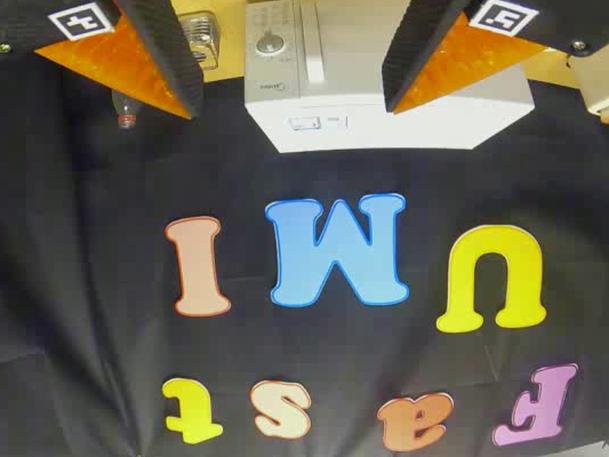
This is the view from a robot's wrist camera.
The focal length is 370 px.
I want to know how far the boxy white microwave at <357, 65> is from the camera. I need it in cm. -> 43.3 cm
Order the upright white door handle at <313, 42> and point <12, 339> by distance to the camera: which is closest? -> the upright white door handle at <313, 42>
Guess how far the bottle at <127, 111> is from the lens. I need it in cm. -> 51.6 cm
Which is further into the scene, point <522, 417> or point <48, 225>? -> point <522, 417>
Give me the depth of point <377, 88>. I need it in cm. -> 42.9 cm
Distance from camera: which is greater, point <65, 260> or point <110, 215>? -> point <110, 215>
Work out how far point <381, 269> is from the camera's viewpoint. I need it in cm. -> 88.9 cm
